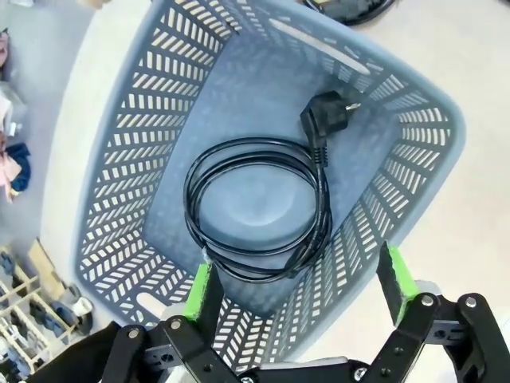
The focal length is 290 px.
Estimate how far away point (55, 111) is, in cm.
149.8
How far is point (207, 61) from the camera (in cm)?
26.6
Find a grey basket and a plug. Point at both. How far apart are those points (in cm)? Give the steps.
Grey basket: pixel (185, 35), depth ≈ 21.2 cm
Plug: pixel (327, 115), depth ≈ 23.5 cm
Gap across the image ≈ 13.6 cm
Depth gap = 23.5 - 21.2 = 2.3 cm
Straight-line distance = √(gap across the image² + depth gap²) = √(13.6² + 2.3²) = 13.8 cm
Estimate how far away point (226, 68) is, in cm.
28.1
